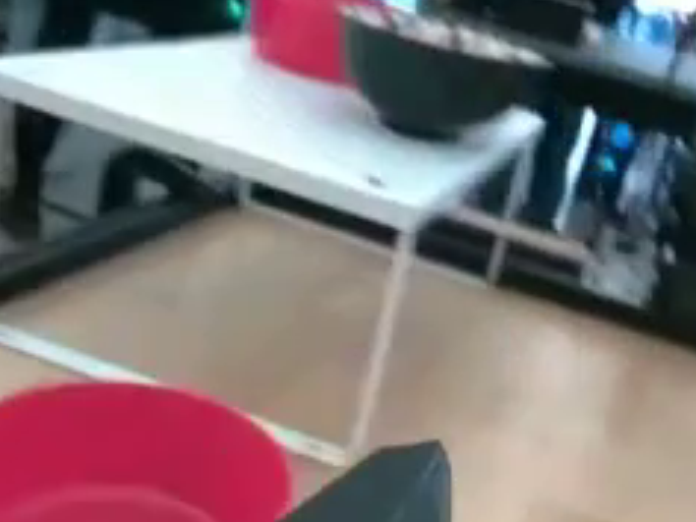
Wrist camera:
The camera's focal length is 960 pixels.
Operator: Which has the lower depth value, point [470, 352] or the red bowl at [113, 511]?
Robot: the red bowl at [113, 511]
